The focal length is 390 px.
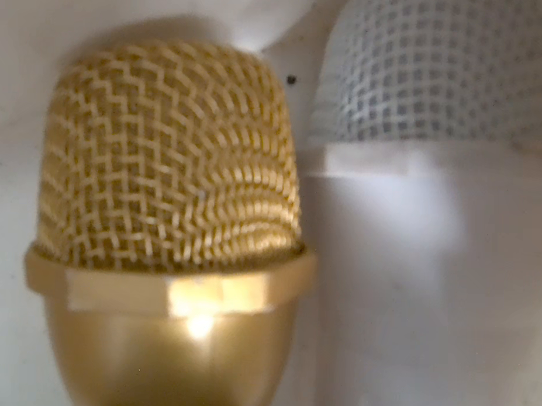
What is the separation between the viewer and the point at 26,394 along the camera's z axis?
9.0cm

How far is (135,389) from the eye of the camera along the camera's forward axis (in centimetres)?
5.1

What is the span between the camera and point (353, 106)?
0.219 feet

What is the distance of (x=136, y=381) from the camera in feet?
0.17

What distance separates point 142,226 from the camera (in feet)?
0.16

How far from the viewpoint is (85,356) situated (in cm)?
5.0

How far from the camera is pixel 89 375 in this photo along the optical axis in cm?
5.1

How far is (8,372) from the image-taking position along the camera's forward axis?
8.8 cm

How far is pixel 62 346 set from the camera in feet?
0.17
